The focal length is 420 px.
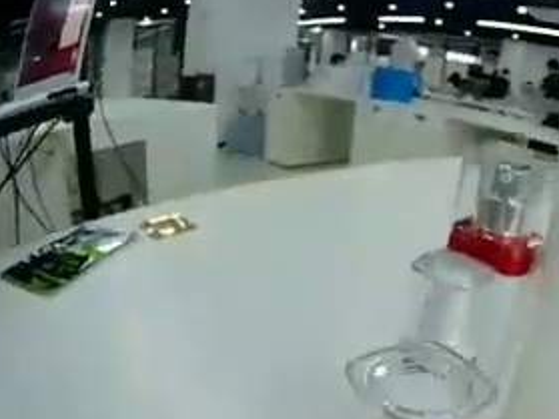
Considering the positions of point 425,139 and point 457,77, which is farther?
point 457,77

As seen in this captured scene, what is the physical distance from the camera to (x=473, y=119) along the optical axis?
2.50m

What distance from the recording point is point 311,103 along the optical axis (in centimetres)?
379.3

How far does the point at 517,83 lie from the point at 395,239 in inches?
225.43

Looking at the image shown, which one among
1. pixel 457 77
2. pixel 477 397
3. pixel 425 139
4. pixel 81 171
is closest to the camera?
pixel 477 397

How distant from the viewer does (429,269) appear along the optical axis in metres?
0.15

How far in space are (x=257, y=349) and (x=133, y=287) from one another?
0.515 feet

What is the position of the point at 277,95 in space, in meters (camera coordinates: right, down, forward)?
(-0.059, -1.020, 3.730)

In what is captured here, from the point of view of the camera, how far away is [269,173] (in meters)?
3.76

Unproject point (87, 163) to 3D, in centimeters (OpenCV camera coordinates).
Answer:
(-38.7, -10.7, 78.5)

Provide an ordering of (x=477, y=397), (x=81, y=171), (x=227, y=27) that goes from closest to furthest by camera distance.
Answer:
(x=477, y=397), (x=81, y=171), (x=227, y=27)

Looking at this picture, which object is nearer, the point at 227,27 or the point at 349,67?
the point at 349,67

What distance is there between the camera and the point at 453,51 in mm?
5310

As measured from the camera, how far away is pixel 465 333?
0.14m

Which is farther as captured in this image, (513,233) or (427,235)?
(427,235)

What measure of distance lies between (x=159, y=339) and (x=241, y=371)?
0.251ft

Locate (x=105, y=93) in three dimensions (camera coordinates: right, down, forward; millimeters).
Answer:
(-2531, -1706, 5532)

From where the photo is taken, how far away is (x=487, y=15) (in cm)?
499.3

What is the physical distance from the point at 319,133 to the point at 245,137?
959mm

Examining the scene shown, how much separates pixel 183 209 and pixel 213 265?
198 millimetres

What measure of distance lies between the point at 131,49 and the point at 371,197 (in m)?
5.85

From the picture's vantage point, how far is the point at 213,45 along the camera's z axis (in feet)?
14.73

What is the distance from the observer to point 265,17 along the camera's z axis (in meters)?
4.60
